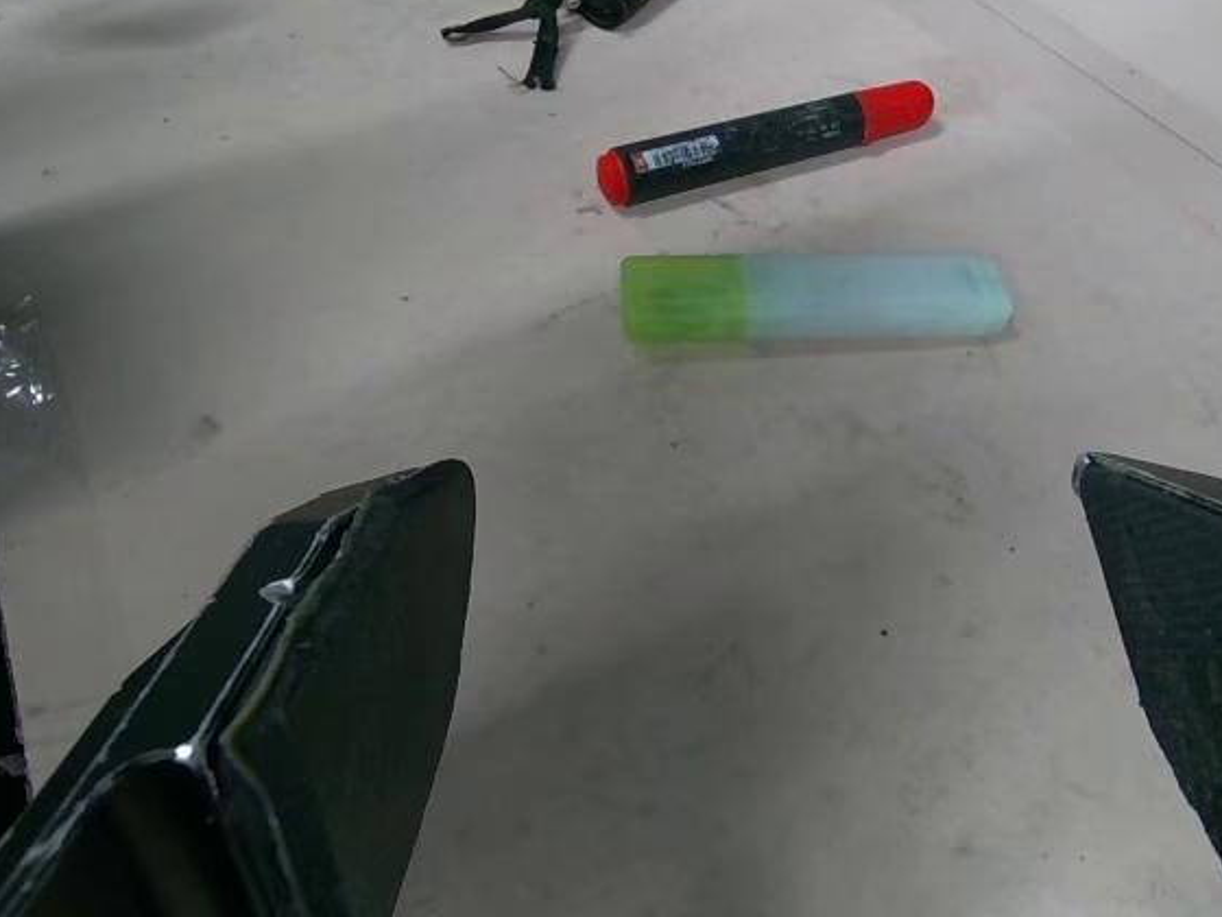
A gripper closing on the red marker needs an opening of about 1.6 centimetres.
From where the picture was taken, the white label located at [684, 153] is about 25.9 centimetres away.
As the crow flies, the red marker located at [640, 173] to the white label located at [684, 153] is 1.6 centimetres.
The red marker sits 25.4 centimetres from the camera.
